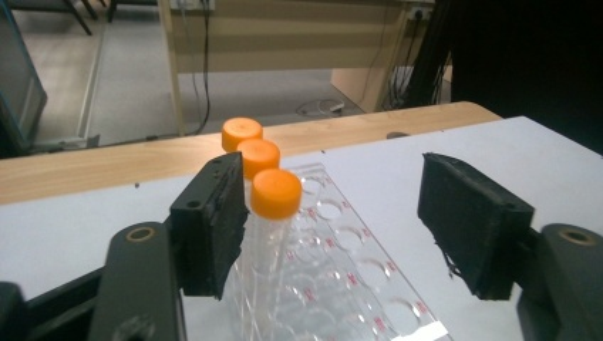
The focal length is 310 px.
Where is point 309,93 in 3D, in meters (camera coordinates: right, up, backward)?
(0.059, 0.544, -2.175)

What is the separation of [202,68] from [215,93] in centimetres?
64.0

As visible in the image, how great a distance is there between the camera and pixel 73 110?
5.422 feet

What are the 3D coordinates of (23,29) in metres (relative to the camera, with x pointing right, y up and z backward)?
(-2.311, 1.178, -2.562)

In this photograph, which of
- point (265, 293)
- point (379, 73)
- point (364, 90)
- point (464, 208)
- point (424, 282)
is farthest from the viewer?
point (364, 90)

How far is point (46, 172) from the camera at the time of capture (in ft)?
1.030

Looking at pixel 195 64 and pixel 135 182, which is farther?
pixel 195 64

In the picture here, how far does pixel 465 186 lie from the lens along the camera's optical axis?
0.085 meters

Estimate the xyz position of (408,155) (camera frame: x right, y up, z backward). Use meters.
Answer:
(0.134, 0.018, -0.383)

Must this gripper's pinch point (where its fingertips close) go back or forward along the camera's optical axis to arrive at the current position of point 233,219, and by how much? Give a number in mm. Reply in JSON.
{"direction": "back", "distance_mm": 21}

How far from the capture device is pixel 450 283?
24.1 cm

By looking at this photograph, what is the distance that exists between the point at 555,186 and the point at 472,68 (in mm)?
1089

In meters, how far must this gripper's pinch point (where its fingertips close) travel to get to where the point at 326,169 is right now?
0.229

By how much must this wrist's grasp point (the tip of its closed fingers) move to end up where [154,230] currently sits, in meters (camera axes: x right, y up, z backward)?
(-0.043, -0.012, 0.042)

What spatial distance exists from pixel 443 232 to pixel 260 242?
2.99 inches

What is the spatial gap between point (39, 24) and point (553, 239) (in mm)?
3760

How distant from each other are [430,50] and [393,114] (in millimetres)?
1022

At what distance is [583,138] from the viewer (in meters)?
0.921

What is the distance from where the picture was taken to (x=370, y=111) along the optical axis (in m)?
1.902

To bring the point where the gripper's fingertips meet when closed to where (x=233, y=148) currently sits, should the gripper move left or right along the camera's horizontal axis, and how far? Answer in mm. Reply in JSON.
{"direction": "left", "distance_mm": 42}

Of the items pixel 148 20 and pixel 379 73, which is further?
pixel 148 20

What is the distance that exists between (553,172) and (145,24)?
3.590 meters

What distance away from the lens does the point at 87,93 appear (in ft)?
5.991

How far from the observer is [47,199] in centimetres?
26.2

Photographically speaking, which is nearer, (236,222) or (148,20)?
(236,222)

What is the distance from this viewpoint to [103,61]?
222.5 cm

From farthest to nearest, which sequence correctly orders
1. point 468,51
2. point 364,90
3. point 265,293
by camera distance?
point 364,90
point 468,51
point 265,293
